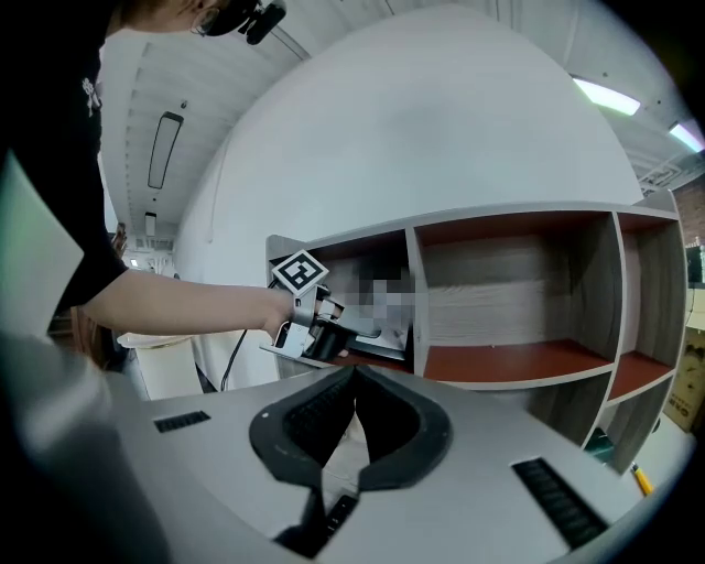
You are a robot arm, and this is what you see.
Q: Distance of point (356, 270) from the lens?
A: The camera is 39.1 cm from point (356, 270).
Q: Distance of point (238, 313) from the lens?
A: The camera is 20.7 cm from point (238, 313).
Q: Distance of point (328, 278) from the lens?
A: The camera is 43.0 cm from point (328, 278).
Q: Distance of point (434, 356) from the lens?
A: The camera is 25.7 cm from point (434, 356).
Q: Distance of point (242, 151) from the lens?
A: The camera is 77.8 cm from point (242, 151).
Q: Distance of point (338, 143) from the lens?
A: The camera is 41.6 cm from point (338, 143).
